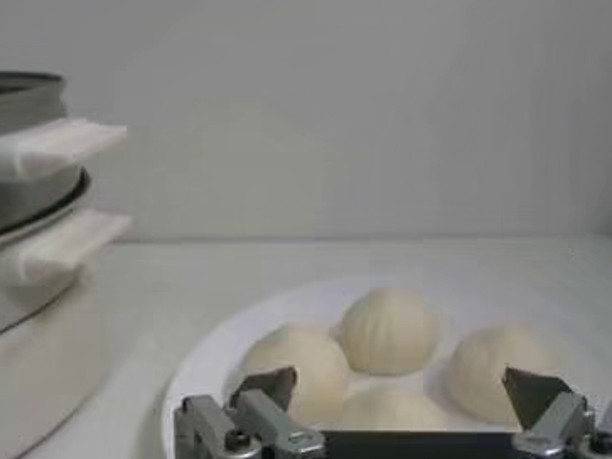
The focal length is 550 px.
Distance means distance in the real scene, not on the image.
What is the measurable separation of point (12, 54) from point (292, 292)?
1.350 ft

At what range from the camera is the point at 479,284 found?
54.3cm

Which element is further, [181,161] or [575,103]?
[181,161]

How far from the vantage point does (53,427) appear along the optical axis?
37.7 centimetres

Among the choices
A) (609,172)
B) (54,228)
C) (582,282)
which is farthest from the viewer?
(609,172)

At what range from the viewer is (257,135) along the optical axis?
63.1 cm

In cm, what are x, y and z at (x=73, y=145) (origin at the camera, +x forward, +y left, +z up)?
(31.9, 12.5, 4.5)

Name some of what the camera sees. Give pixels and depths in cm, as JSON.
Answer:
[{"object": "side handle", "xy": [53, 145], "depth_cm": 31.0}, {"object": "buns", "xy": [386, 331], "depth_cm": 39.5}]

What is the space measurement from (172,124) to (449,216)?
1.086ft

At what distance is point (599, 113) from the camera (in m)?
0.57

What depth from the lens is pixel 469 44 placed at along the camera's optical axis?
1.855 ft

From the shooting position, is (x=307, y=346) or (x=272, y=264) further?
(x=272, y=264)

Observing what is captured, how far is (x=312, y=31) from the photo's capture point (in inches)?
22.90

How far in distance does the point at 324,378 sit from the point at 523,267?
0.33 m

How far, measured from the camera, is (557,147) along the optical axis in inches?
23.40

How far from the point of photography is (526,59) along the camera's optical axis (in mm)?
564

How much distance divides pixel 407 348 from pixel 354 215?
0.915 ft

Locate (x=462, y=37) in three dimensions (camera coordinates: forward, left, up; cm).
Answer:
(56.4, -16.4, 19.9)
